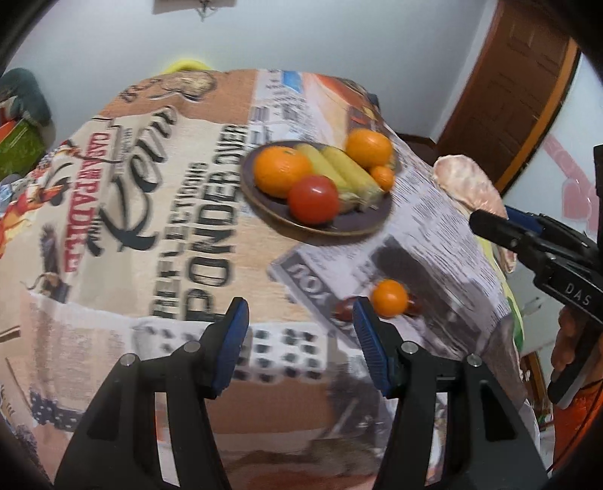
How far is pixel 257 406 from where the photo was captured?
0.125 meters

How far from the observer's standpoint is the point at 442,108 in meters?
1.578

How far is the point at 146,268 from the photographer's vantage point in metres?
0.173

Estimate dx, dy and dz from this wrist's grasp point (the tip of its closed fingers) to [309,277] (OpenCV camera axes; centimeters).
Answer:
(0.7, -0.5, 7.3)

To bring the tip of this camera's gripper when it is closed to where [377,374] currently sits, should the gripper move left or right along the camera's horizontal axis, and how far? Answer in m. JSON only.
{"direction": "right", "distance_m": 0.029}

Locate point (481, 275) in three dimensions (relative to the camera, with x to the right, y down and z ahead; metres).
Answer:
(0.247, 0.045, 0.247)

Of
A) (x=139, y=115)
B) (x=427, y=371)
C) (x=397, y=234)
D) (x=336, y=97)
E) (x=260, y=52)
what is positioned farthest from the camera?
(x=260, y=52)

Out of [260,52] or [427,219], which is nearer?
[427,219]

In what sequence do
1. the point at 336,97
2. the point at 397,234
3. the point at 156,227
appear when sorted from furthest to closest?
the point at 336,97
the point at 397,234
the point at 156,227

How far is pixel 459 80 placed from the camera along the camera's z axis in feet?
4.221

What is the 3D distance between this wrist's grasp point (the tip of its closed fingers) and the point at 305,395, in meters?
0.072

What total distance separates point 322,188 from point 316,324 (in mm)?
116

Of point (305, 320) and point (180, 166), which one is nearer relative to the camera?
point (305, 320)

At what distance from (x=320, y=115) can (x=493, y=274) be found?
1.339 ft

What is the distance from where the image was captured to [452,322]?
204 millimetres

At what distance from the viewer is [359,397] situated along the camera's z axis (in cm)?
13.9

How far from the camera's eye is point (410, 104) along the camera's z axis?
4.863 ft

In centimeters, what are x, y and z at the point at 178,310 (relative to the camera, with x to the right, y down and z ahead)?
(-9.8, 5.4, 16.0)

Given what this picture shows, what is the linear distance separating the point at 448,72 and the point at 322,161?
2021mm

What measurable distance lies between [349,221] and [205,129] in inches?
10.70

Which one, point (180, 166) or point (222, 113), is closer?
point (180, 166)

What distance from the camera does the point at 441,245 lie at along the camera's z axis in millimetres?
268

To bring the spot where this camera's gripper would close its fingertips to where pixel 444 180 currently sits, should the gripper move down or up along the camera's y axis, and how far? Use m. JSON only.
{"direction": "up", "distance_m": 0.076}

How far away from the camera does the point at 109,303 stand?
5.59 inches

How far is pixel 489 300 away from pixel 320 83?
21.62 inches

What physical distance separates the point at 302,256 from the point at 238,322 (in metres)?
0.122

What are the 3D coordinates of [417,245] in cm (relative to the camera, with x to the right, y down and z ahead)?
(14.0, 0.3, 25.8)
